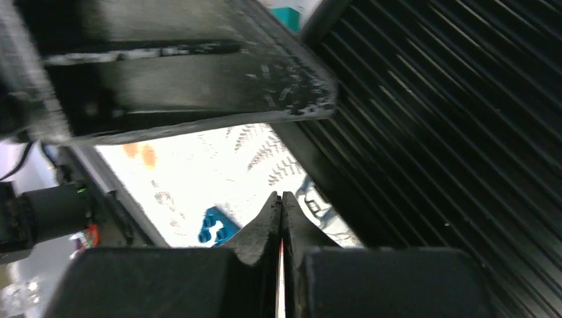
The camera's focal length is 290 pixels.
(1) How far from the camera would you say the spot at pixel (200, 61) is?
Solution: Around 8.3 cm
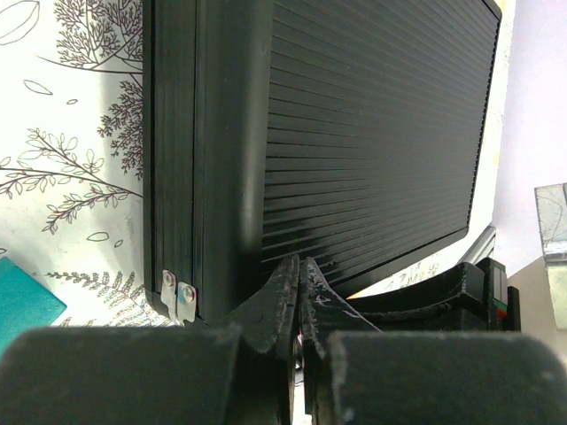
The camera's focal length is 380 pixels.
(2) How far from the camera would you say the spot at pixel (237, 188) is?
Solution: Around 12.9 cm
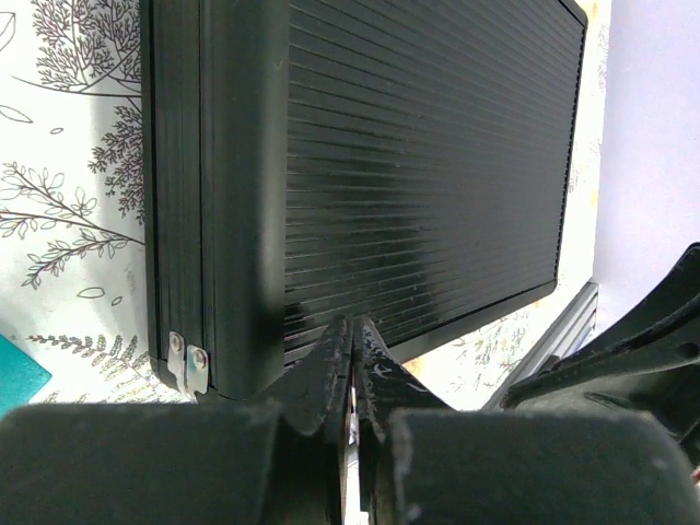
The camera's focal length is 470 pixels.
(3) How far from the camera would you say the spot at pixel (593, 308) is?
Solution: Around 73.2 cm
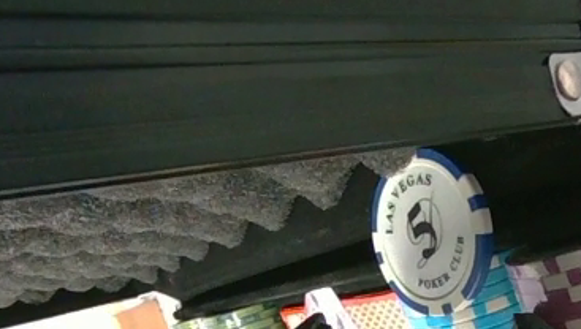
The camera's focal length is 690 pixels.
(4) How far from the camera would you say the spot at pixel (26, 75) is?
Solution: Around 6.9 cm
